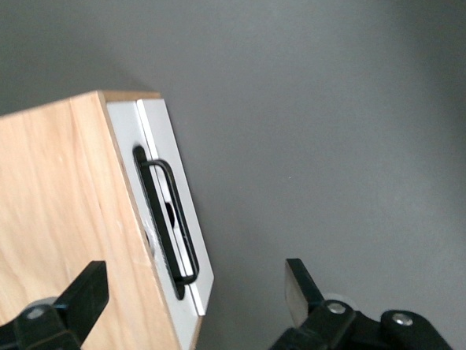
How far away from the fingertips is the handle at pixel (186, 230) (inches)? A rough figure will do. The distance from the fingertips to the handle at pixel (186, 230) is 8 inches.
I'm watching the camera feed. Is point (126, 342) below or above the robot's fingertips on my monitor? Point (126, 342) appears below the robot's fingertips in the shot.
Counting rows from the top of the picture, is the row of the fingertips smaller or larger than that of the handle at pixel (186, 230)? The row number is larger for the fingertips.
